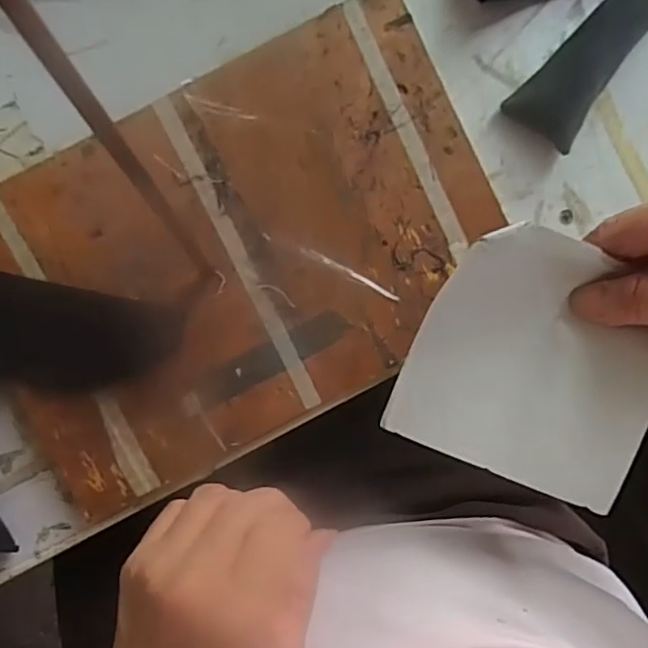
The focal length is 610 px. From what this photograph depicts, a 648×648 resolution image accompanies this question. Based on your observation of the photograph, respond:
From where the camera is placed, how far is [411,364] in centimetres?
30.2

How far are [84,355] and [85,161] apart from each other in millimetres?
100

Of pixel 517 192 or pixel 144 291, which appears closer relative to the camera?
pixel 144 291

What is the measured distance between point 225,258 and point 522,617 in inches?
9.17

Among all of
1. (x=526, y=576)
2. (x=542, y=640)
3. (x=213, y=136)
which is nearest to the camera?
(x=542, y=640)

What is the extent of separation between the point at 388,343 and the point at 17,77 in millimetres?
243

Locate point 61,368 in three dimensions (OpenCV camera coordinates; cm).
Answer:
(-14.0, 2.5, 32.0)

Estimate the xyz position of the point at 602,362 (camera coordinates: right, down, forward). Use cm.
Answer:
(12.6, 2.0, 28.7)

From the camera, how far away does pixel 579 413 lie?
0.28 m

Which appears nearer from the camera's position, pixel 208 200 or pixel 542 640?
pixel 542 640

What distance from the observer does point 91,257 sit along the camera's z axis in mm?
327

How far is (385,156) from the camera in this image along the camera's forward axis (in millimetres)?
343

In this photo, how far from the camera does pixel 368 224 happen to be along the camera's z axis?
0.34 meters

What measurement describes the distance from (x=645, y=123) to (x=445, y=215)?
12.2 cm

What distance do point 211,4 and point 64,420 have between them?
9.23 inches

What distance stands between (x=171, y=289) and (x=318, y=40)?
0.15 meters

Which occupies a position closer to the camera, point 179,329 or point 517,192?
point 179,329

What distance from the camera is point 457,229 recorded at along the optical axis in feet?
1.12

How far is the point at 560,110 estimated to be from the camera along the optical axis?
0.35 meters

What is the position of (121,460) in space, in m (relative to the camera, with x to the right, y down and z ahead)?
(-0.109, 0.074, 0.316)

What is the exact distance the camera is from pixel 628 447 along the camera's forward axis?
10.85 inches

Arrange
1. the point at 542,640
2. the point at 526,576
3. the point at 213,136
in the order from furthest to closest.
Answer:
1. the point at 213,136
2. the point at 526,576
3. the point at 542,640

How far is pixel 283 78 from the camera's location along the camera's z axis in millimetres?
343
